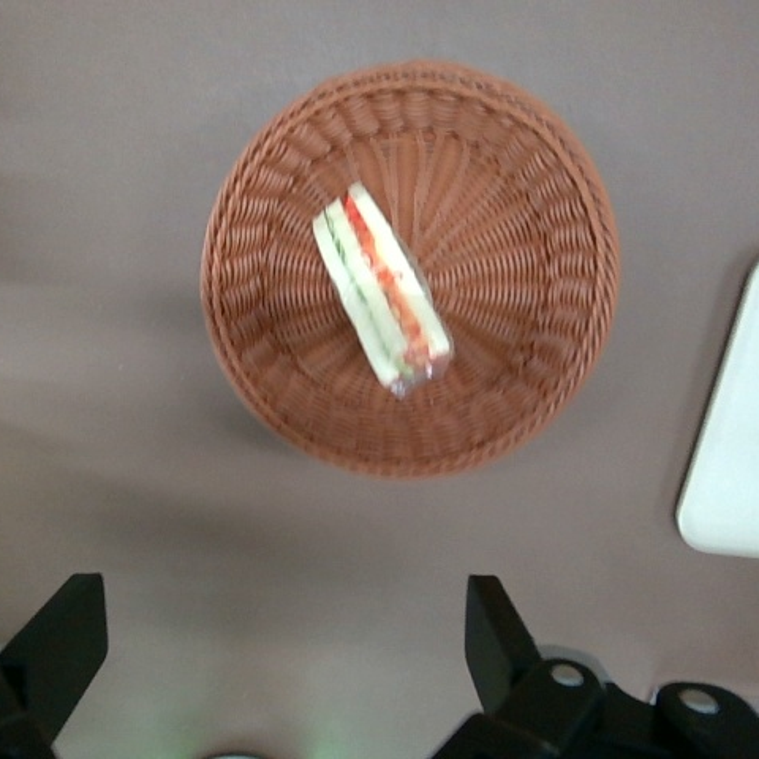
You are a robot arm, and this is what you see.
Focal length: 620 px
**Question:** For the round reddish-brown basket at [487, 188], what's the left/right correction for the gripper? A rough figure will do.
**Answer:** 13 centimetres to the right

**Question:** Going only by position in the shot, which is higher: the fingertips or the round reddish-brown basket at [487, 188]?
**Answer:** the round reddish-brown basket at [487, 188]

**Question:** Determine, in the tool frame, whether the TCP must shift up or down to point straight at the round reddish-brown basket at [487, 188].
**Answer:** up

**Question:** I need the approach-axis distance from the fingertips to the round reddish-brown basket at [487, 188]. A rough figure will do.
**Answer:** 31 centimetres

